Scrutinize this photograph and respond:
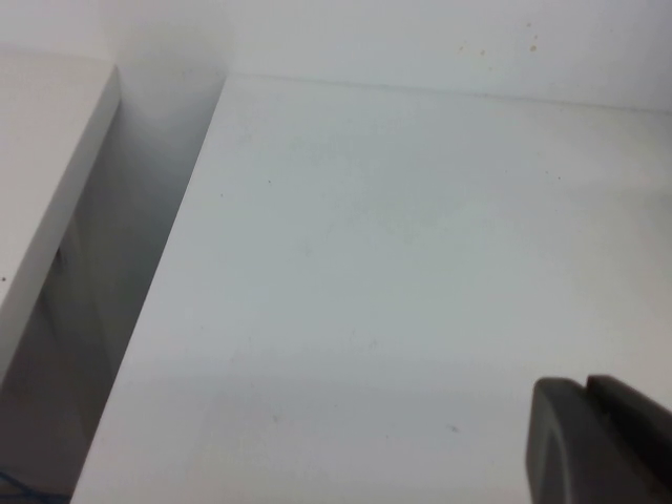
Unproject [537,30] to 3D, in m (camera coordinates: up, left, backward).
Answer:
(0.198, -0.177, -0.552)

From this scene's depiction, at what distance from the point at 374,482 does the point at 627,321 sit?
190mm

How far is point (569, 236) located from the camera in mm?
433

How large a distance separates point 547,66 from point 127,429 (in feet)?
1.555

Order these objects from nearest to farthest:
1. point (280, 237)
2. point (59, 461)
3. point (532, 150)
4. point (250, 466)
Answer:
1. point (250, 466)
2. point (280, 237)
3. point (532, 150)
4. point (59, 461)

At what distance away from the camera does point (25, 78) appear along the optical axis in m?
0.552

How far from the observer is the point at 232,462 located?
0.921 feet

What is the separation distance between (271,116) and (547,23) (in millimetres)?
250

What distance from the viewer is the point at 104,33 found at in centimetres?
56.8

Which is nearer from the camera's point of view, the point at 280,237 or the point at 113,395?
the point at 113,395

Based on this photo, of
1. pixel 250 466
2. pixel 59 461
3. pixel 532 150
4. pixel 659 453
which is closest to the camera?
pixel 659 453

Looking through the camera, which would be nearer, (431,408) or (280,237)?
(431,408)

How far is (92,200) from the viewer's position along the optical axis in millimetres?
690

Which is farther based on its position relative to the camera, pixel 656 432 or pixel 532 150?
pixel 532 150

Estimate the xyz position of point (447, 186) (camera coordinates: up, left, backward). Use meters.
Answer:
(0.055, -0.086, -0.469)

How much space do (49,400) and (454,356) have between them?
0.592 metres

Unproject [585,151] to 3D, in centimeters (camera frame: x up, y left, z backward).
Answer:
(8.9, -20.8, -52.5)

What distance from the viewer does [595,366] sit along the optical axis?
0.342 metres

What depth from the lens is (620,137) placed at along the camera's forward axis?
1.799ft

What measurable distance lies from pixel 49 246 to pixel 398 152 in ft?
0.861

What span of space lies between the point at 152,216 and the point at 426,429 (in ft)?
1.587

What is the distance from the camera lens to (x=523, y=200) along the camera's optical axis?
463 millimetres

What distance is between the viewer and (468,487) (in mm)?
281
